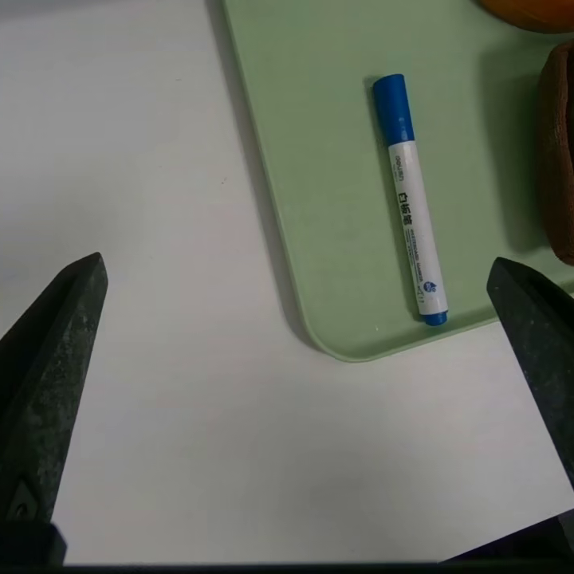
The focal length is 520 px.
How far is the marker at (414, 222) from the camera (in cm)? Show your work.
Actual size ≈ 14.4 cm
Edge pixels: (386, 75), (434, 325)
Size in pixels = √((434 − 386)² + (325 − 75)²) = 255 px
Depth = focal length × actual size / size in pixels = 520 × 14.4 / 255 = 29.4 cm
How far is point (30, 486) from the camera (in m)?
0.076
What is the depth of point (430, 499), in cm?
31.6
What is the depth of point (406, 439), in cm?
31.2
